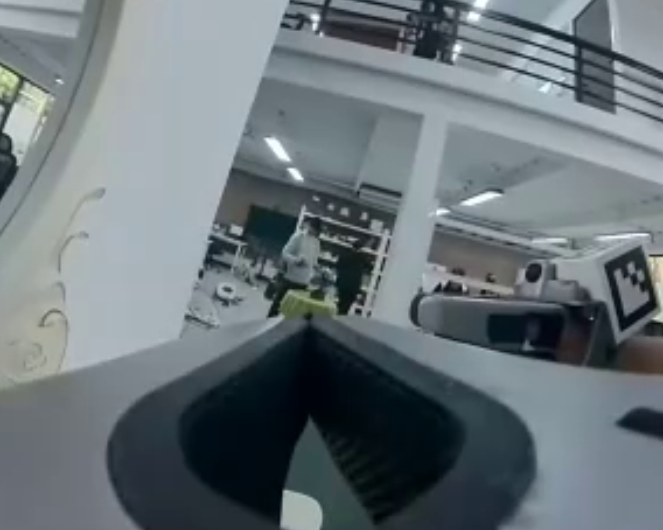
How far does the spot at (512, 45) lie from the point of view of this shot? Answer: 2.84 metres
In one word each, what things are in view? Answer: Gripper, marker, railing, pillar, lights, shelves, people
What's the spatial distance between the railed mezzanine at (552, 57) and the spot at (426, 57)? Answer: 1.40 metres
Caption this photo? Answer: Gripper view of a two-level workshop
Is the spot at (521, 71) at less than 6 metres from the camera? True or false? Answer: true
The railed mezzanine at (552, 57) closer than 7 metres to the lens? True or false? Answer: true
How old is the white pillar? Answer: Can't tell from the photo.
